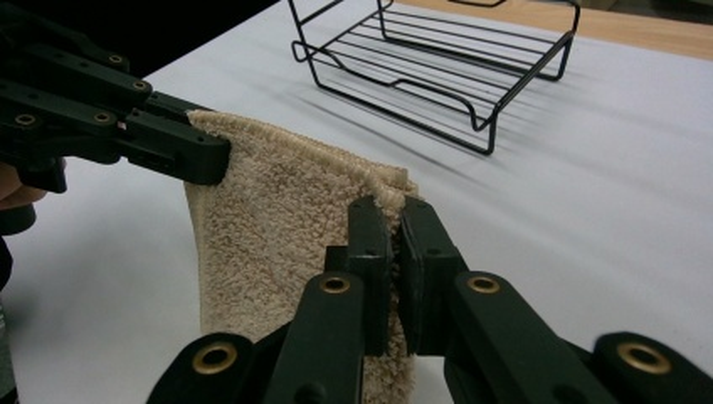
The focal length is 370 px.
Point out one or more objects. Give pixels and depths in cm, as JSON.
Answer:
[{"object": "rack", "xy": [438, 69], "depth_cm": 35.4}, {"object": "towel", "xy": [271, 228], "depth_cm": 15.3}]

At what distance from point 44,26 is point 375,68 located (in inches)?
10.90

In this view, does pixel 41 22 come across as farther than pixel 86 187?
No

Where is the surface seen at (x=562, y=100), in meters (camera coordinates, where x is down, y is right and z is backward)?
(-0.081, 0.166, -0.291)

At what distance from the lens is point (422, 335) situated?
0.256 feet

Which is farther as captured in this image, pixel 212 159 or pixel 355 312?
pixel 212 159

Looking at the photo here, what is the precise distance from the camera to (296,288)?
148 mm

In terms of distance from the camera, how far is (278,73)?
0.416m

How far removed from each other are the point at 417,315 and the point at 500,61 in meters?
0.331

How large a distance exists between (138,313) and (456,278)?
0.794ft

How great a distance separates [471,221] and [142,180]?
0.291 meters

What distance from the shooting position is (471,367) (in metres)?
0.066

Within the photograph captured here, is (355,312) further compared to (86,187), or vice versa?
(86,187)

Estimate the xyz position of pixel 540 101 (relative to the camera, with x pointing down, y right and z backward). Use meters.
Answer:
(-0.081, 0.150, -0.295)

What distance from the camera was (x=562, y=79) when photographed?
1.007 feet

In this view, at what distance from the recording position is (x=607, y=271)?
196mm

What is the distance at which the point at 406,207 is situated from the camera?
104mm

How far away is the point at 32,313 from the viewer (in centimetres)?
25.7
